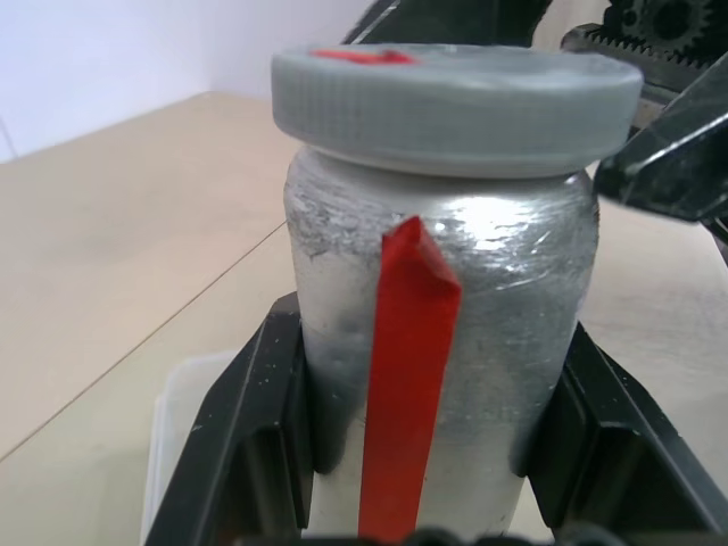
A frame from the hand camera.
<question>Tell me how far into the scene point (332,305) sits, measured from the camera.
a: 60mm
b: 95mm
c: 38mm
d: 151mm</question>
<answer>a: 60mm</answer>
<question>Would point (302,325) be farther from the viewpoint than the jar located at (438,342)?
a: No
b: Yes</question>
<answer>b: Yes</answer>
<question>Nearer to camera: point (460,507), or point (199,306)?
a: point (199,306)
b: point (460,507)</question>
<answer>b: point (460,507)</answer>
